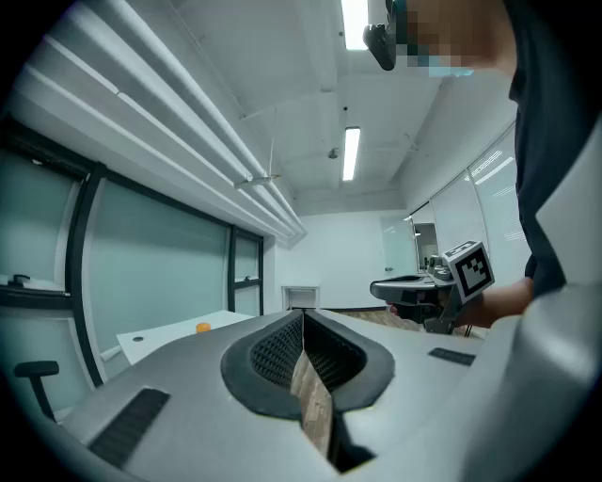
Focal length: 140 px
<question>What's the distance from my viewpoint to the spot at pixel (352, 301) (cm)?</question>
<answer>324.9</answer>
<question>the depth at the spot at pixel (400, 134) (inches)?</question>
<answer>79.7</answer>
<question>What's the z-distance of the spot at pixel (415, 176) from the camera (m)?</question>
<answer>2.684</answer>
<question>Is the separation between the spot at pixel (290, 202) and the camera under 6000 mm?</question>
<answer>Yep.</answer>
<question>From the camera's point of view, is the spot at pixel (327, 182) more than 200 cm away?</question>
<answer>Yep.</answer>
